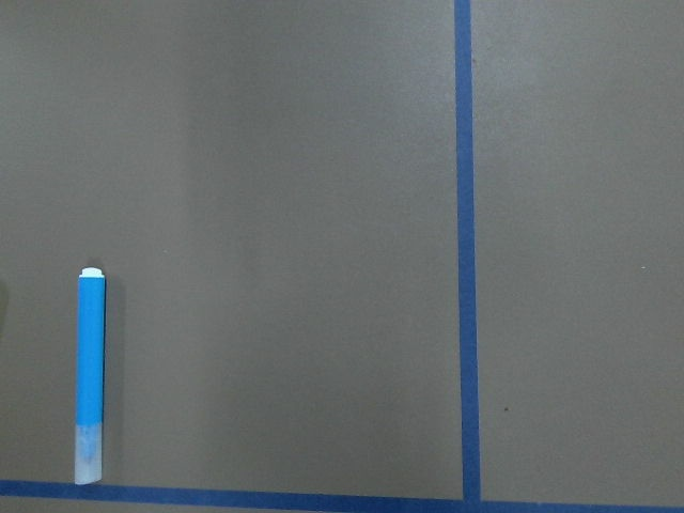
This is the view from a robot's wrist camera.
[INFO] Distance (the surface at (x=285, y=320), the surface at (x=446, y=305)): 10 centimetres
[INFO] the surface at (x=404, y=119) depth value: 32 centimetres
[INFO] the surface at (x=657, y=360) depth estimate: 28 centimetres
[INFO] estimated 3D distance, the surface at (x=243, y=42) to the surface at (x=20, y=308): 24 centimetres
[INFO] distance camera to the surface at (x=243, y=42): 33 centimetres
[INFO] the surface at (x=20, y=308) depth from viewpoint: 33 centimetres
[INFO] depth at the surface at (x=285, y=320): 31 centimetres
